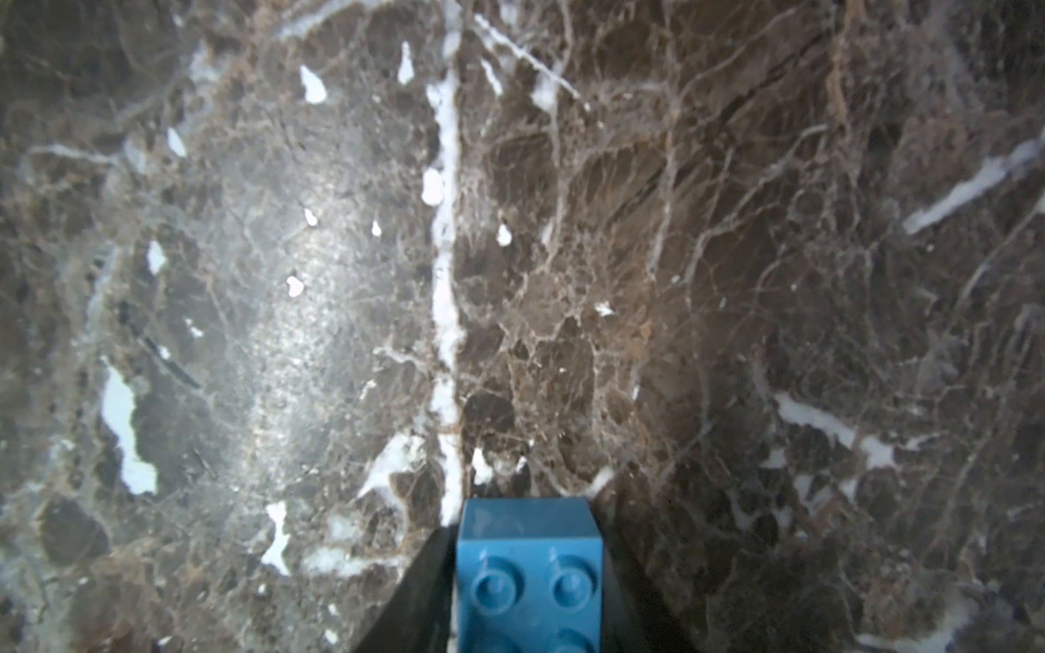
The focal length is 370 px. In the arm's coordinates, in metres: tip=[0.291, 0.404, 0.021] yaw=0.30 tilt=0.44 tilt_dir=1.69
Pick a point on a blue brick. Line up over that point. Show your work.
Blue brick: at (529, 571)
Going straight down, the gripper lands at: (519, 544)
Error right in the picture ≈ 0.001 m
Error up in the picture ≈ 0.005 m (as if seen from straight overhead; perspective puts the point's pixel below the landing spot)
Picture right, in the arm's axes = (cos(yaw), sin(yaw)) = (cos(0.30), sin(0.30)) = (0.955, 0.296)
Picture up, in the arm's axes = (-sin(yaw), cos(yaw)) = (-0.296, 0.955)
Move = error right × picture right + error up × picture up = 0.001 × (0.955, 0.296) + 0.005 × (-0.296, 0.955) = (-0.001, 0.005) m
New position = tip + move = (0.291, 0.404) + (-0.001, 0.005) = (0.290, 0.409) m
Length of the move = √((-0.001)² + 0.005²) = 0.005 m
Lined up before the move (within 0.02 m)? 0.005 < 0.02, so yes
